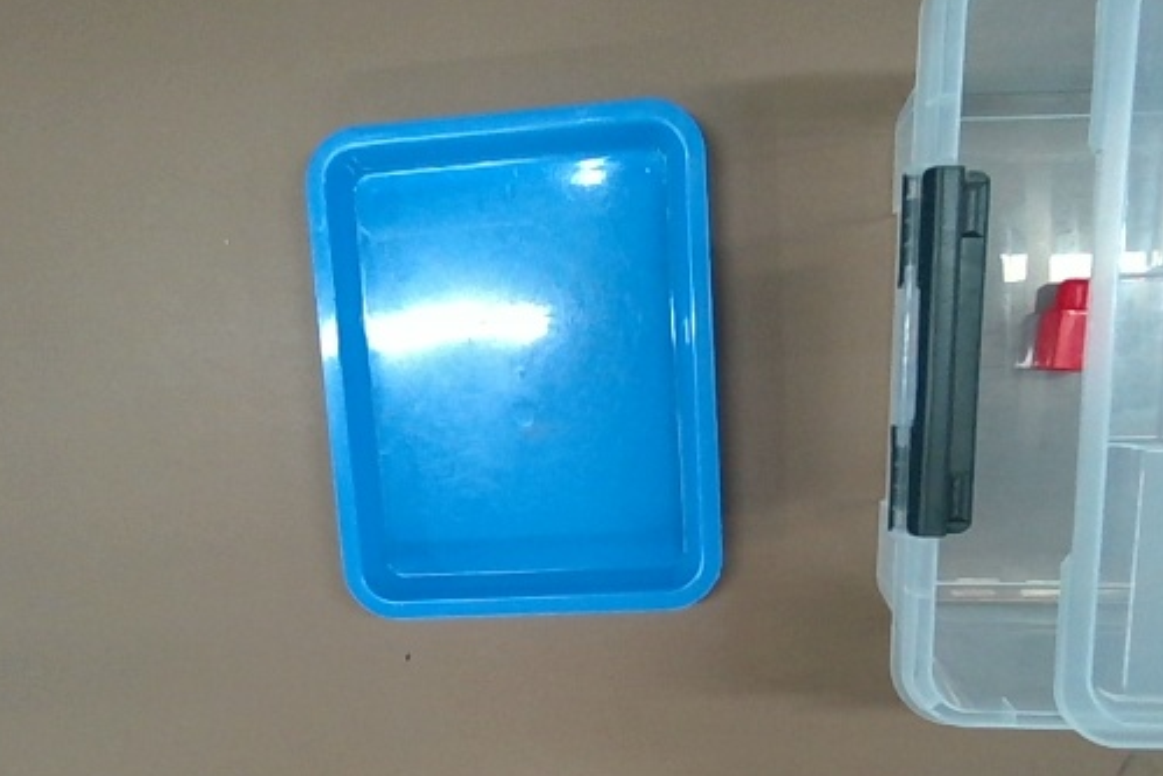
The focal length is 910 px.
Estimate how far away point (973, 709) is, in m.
0.465
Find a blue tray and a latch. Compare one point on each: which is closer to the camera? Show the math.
Blue tray: at (355, 367), depth ≈ 63.1 cm
Latch: at (945, 348), depth ≈ 43.9 cm
Depths: 43.9 < 63.1
Closer to the camera: latch
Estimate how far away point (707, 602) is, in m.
0.647
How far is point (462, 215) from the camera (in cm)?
61.9
